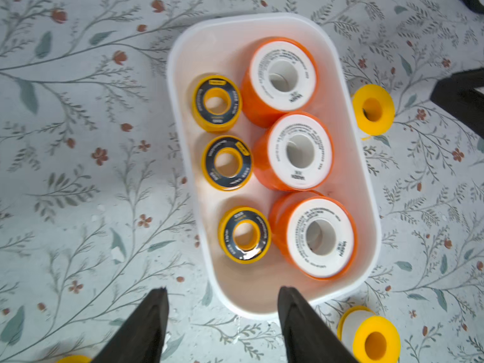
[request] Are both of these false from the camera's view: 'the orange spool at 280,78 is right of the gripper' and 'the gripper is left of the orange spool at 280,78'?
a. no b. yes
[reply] a.
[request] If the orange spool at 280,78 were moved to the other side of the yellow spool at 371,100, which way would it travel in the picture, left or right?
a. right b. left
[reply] a.
